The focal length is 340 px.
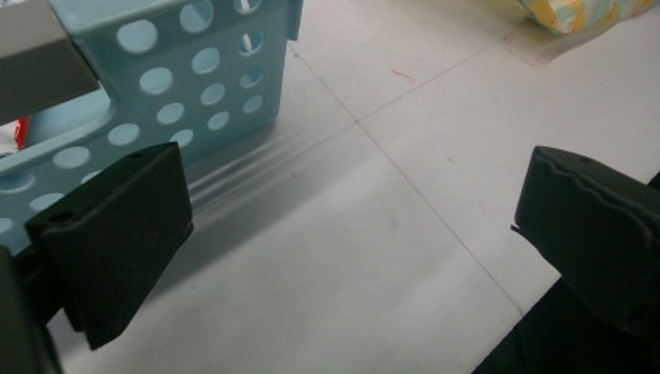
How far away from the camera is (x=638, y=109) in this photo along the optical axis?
0.195 meters

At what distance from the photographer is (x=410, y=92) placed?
0.177m

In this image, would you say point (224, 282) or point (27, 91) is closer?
point (27, 91)

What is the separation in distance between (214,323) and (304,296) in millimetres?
33

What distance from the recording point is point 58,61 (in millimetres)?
61

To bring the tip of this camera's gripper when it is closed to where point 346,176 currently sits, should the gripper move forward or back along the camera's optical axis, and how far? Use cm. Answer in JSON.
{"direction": "forward", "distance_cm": 4.3}

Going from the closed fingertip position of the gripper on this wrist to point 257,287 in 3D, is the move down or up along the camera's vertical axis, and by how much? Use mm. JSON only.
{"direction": "down", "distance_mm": 42}

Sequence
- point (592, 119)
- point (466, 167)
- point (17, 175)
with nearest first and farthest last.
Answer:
point (17, 175) → point (466, 167) → point (592, 119)

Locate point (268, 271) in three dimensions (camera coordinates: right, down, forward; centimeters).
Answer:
(-2.3, 3.2, 12.9)

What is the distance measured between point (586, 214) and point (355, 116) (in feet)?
0.374

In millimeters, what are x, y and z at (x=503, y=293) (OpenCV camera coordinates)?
(71, 44, 138)

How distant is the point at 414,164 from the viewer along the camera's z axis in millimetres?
159

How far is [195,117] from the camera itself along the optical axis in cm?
11.7

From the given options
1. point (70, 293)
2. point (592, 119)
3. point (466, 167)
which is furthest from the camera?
point (592, 119)

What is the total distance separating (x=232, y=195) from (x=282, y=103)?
5.3cm

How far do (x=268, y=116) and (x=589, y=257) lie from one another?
124mm

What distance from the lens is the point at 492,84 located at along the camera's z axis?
18.8 centimetres

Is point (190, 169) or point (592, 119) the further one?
point (592, 119)

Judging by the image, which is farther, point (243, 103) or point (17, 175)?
point (243, 103)

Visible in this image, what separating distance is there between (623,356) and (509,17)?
19.5 centimetres

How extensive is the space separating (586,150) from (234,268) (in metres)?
0.186

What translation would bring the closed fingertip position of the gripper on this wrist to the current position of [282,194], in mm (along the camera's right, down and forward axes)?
(-25, 8, 36)

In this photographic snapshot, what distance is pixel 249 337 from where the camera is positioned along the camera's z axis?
0.118m

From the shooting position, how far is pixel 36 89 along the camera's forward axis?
62mm

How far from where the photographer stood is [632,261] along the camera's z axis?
58mm

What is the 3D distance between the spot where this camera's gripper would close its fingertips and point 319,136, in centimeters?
5.5

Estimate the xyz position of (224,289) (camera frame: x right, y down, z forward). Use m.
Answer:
(-0.039, 0.038, 0.124)
